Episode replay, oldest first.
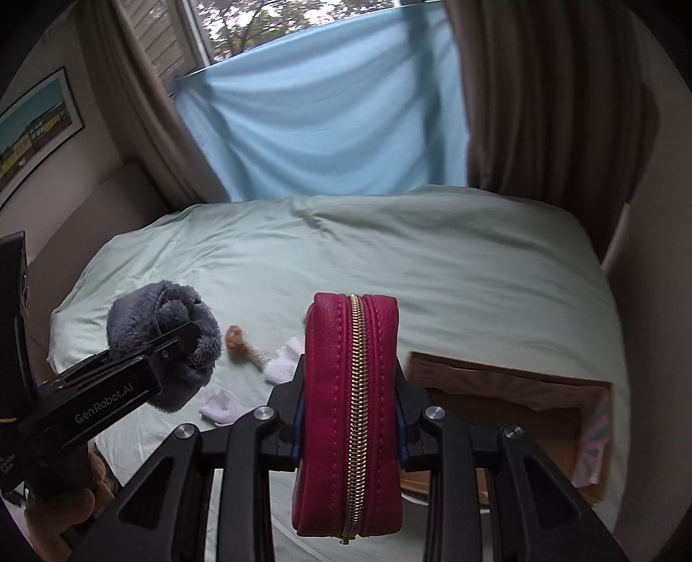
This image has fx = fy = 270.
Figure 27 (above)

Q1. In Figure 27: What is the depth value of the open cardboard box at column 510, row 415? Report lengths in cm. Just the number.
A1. 30.6

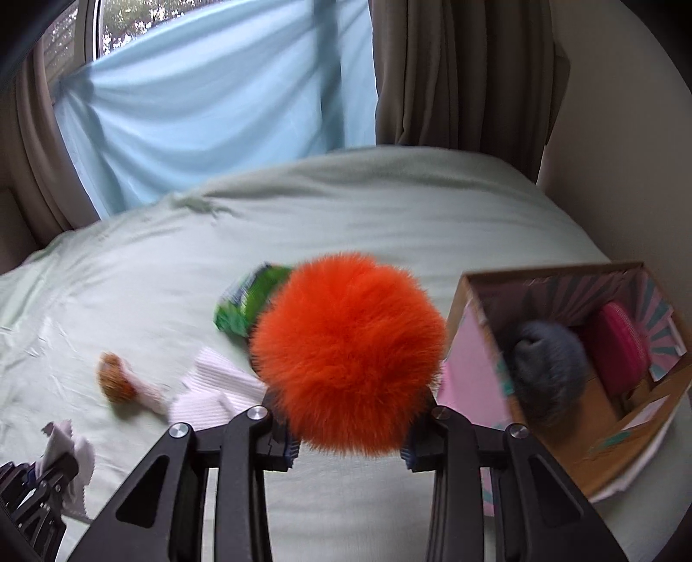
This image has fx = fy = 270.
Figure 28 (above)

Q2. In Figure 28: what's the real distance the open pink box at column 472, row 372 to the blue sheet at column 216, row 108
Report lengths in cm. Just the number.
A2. 92.2

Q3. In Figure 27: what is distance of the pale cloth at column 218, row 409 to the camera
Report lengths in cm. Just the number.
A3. 44.1

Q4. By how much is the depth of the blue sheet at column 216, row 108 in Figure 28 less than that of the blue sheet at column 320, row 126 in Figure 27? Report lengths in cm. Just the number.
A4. 23.4

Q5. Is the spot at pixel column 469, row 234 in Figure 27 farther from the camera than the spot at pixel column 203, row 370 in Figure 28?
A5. Yep

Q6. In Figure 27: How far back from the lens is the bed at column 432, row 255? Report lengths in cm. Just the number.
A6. 55.0

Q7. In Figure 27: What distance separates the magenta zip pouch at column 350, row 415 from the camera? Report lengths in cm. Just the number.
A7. 7.9

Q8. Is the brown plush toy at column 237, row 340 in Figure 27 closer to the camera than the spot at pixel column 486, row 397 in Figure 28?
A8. Nope

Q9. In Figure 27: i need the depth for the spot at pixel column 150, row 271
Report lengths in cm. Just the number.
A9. 84.9

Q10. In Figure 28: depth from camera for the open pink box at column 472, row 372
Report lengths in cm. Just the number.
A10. 14.8

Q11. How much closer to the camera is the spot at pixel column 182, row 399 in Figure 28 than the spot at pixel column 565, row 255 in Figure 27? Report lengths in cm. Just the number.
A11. 22.3

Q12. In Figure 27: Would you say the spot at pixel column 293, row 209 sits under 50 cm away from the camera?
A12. Nope

